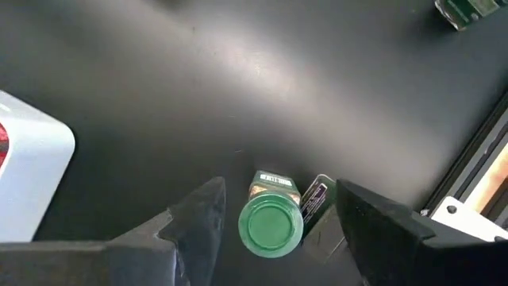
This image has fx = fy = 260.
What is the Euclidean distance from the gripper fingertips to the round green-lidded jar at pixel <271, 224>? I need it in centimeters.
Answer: About 7.0 centimeters.
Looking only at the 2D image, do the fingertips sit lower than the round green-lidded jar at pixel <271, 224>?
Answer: No.
